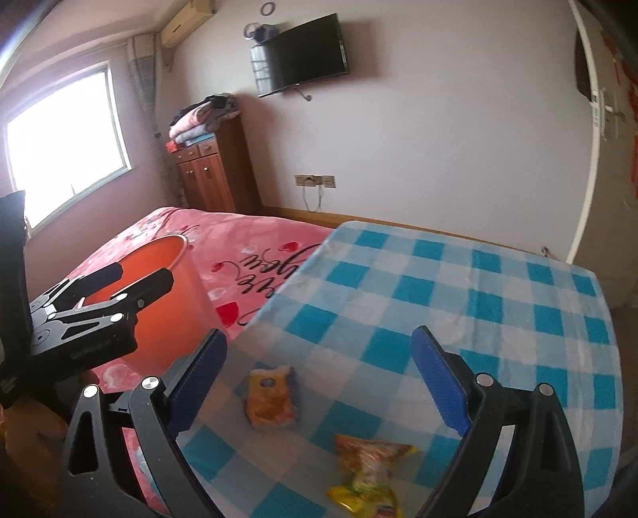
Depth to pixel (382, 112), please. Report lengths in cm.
117.9 cm.
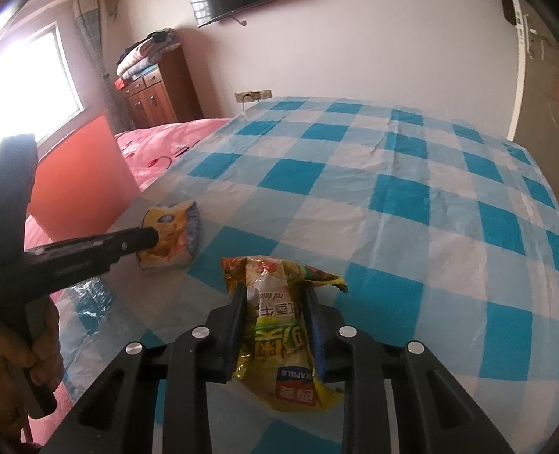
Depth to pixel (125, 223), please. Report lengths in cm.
23.8 cm.
